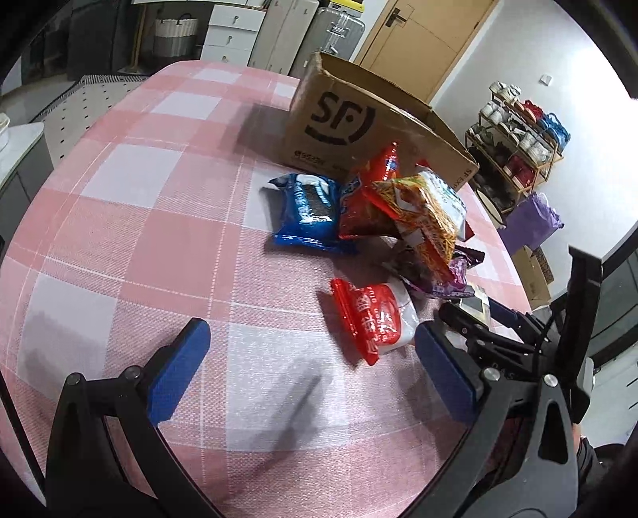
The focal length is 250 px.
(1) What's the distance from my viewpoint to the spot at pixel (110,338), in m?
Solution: About 0.097 m.
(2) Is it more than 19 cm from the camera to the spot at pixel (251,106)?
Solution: Yes.
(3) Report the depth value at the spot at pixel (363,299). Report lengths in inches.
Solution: About 6.0 in.
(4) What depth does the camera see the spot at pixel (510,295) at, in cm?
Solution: About 29.3 cm.
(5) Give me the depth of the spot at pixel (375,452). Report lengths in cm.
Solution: About 11.4 cm.
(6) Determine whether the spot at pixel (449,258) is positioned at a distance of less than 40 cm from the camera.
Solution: Yes.
